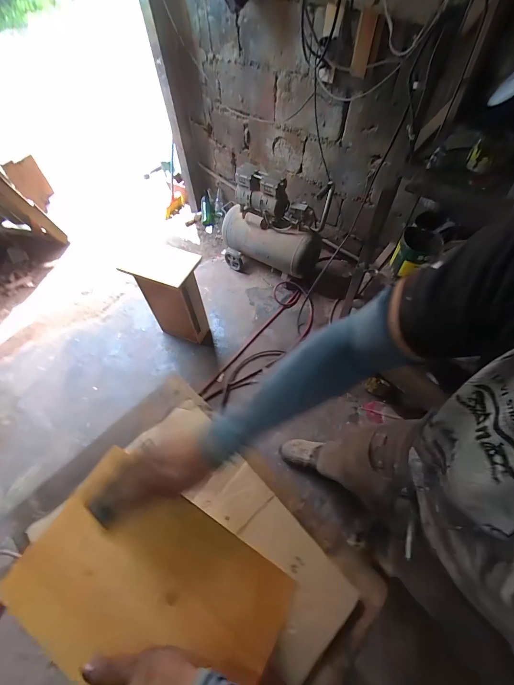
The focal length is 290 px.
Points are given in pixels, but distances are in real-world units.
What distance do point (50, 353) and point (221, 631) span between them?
1836 mm

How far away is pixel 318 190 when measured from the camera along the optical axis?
1.730 m

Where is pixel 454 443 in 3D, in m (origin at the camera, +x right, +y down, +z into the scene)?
(0.192, 0.098, 0.282)

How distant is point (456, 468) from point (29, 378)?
191.7 centimetres

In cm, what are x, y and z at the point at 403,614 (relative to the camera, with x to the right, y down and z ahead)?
(50.9, 94.5, 101.0)

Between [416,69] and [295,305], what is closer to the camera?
[416,69]

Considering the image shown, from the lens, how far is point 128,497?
41.0 cm

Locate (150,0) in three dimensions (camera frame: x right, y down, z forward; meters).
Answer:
(-0.545, -1.760, 1.496)

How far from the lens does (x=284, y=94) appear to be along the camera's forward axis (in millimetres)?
1506

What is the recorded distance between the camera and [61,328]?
76.31 inches

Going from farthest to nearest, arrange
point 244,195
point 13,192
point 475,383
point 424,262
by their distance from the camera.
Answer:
1. point 13,192
2. point 244,195
3. point 424,262
4. point 475,383

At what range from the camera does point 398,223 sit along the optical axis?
1.548m

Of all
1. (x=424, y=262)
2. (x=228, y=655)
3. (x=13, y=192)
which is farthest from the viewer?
(x=13, y=192)

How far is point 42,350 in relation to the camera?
174.8cm

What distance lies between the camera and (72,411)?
1.456 m

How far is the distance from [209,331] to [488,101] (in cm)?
142.6

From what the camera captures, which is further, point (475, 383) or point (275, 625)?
point (275, 625)

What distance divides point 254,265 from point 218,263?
0.295 meters

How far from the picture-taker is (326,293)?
1868mm

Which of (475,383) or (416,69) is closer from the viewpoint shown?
(475,383)

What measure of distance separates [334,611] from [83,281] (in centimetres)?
240.9

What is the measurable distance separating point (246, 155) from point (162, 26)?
71.9 centimetres

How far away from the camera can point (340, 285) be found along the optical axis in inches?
74.54
